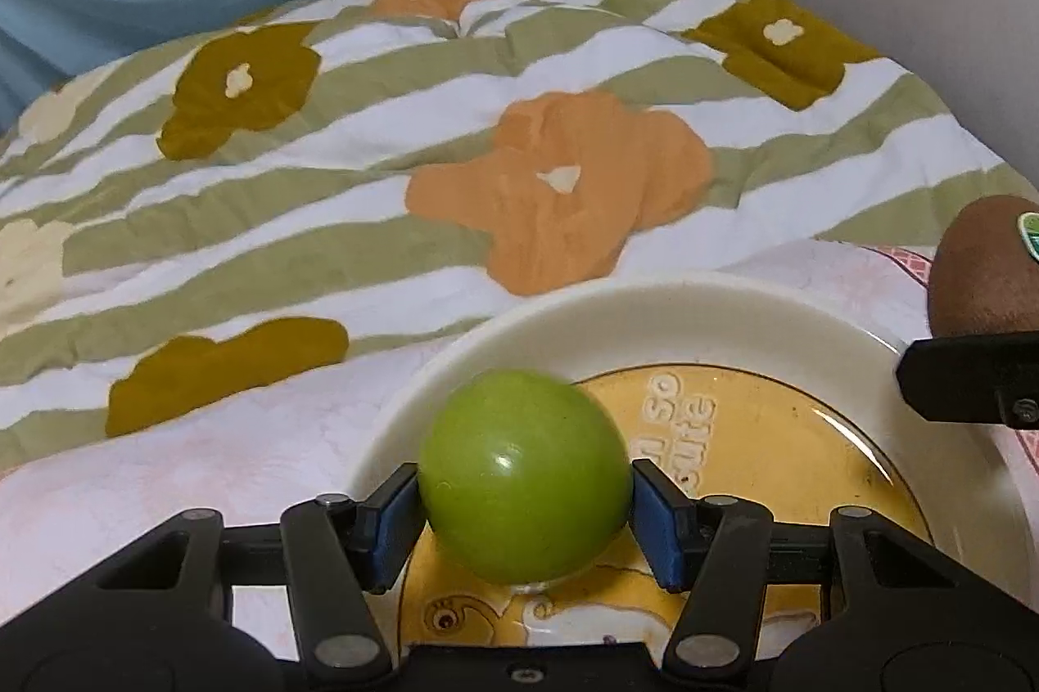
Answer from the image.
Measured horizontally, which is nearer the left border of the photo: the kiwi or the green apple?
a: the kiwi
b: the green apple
b

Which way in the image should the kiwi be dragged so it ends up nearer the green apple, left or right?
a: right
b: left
b

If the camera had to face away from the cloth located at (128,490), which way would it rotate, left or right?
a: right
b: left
a

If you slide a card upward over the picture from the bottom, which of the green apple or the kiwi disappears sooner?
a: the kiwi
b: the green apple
b

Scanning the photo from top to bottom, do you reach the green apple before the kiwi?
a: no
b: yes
a

